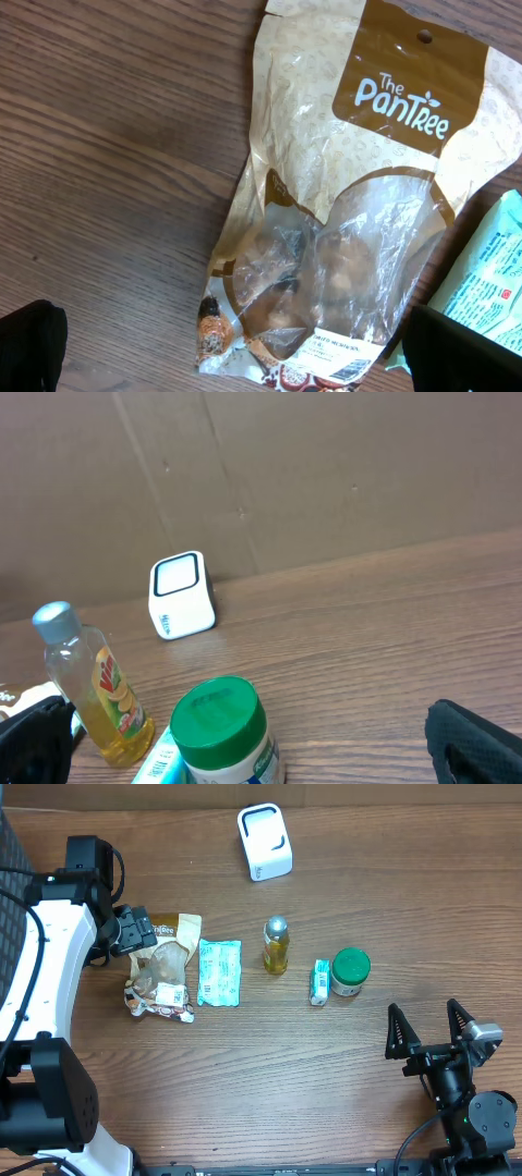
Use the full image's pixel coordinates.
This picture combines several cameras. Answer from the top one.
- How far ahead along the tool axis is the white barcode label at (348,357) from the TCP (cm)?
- 6.3 cm
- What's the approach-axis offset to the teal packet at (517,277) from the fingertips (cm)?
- 8.0 cm
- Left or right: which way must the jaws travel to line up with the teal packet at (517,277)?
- right
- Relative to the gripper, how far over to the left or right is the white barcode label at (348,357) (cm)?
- right 6.6 cm
